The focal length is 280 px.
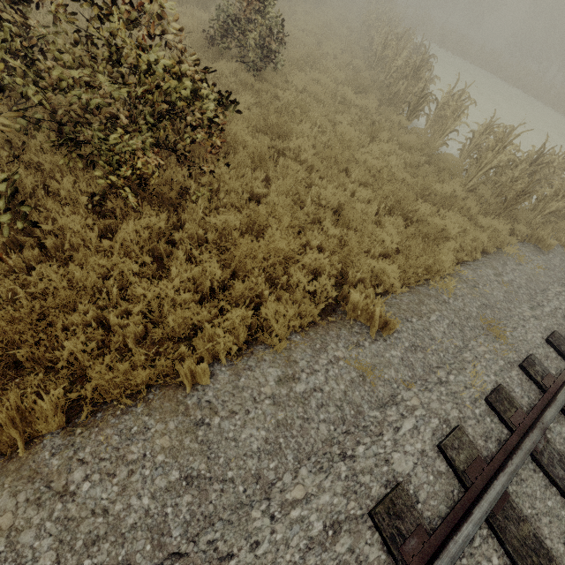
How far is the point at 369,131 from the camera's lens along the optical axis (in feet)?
26.9

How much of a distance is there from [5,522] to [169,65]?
4.03 metres

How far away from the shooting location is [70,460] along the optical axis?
2139 millimetres

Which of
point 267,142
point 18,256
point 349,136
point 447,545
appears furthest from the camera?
point 349,136

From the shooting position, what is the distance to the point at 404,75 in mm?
10945

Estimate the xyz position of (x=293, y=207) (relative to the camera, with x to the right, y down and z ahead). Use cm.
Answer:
(19, -133, 498)

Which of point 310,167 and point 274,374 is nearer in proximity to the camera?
point 274,374

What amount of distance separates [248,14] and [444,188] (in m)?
6.34

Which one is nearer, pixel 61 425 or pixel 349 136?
pixel 61 425

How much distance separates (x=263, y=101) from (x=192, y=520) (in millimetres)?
8341

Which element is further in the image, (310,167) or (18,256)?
(310,167)

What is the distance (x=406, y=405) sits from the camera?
3123 mm

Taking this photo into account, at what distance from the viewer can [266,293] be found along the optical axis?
3.75m

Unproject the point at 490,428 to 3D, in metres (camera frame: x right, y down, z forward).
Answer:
(2.35, 1.65, 3.19)

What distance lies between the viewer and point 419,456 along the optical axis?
2.74 meters

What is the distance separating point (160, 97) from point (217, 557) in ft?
14.1

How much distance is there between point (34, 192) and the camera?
3850 millimetres

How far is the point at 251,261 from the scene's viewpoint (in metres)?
3.72

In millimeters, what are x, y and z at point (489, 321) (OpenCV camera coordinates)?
(3200, 607, 4367)

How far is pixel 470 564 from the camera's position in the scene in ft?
7.68

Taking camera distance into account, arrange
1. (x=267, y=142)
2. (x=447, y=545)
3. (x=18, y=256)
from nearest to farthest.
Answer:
1. (x=447, y=545)
2. (x=18, y=256)
3. (x=267, y=142)

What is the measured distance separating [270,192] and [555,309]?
18.4 ft
